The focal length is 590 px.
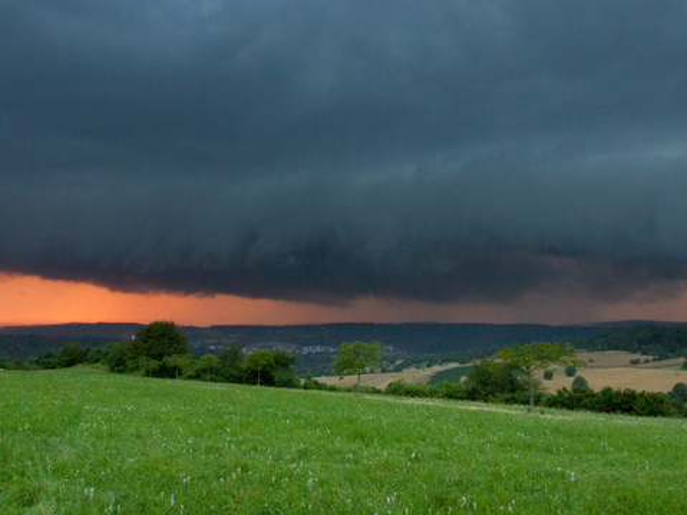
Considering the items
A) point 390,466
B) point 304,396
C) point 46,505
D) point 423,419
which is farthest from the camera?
point 304,396

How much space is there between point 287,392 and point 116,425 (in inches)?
1115

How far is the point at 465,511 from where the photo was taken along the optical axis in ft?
28.9

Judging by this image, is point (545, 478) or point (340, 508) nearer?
point (340, 508)

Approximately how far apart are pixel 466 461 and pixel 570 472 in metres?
2.00

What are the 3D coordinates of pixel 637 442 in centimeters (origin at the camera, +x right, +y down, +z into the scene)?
(861, 543, 1792)

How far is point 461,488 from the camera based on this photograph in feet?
33.1

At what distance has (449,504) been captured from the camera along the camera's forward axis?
358 inches

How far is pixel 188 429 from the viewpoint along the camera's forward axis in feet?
50.5

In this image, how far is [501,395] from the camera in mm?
81538

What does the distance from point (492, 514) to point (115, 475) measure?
232 inches

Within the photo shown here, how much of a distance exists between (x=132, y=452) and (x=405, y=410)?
17.1m

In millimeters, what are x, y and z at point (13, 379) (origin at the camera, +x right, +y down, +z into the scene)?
(-20446, 7564, 36728)

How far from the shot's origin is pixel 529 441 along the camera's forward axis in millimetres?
16679

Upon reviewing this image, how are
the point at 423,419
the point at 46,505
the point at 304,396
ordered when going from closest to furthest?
the point at 46,505
the point at 423,419
the point at 304,396

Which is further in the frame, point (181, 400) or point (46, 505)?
point (181, 400)

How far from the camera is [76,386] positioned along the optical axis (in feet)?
105

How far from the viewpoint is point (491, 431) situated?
63.8ft

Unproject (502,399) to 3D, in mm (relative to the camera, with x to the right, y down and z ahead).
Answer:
(20187, 18091, 77036)

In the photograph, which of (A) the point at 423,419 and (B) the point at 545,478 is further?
(A) the point at 423,419

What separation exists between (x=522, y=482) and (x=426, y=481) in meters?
1.74

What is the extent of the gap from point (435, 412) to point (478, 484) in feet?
59.7

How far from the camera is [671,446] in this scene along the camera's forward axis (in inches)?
670
